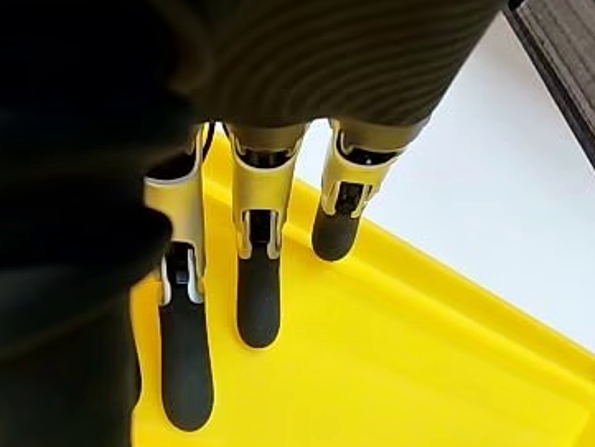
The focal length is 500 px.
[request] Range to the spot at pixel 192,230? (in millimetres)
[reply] 144
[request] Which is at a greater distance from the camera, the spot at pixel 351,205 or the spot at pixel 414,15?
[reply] spot at pixel 351,205
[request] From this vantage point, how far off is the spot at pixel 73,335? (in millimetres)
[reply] 49
